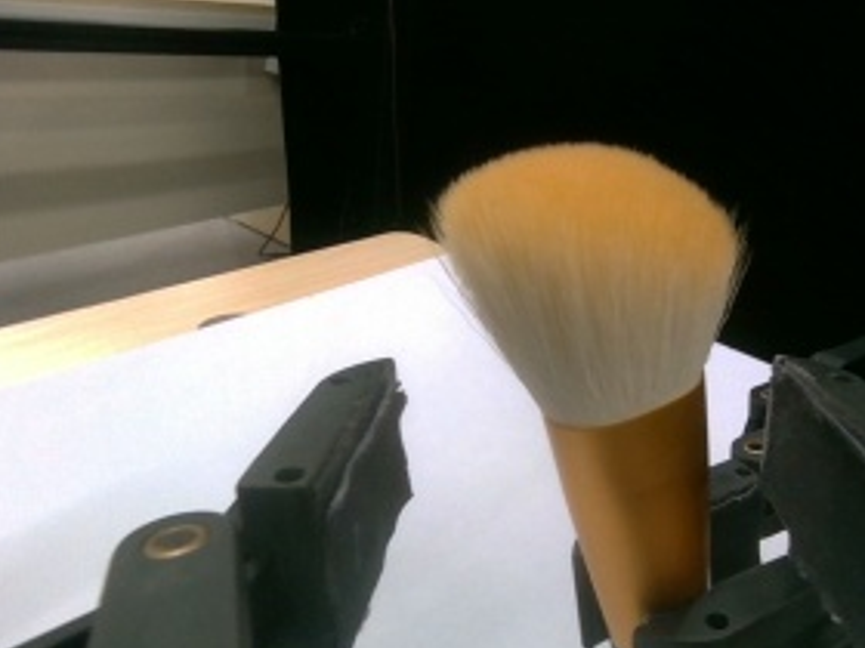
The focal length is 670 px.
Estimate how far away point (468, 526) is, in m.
0.313
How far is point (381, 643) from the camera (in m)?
0.252
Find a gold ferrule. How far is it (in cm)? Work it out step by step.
Pixel: (634, 473)
Edges: (580, 540), (706, 510)
Size in the image = sqrt((706 - 580)^2 + (540 - 510)^2) = 130 px
True size: about 1.8 cm
Depth = focal length * true size / size in the image = 670 * 1.8 / 130 = 9.3 cm
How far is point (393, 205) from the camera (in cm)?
151.3
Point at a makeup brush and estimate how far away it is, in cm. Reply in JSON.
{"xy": [594, 248], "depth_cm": 7.2}
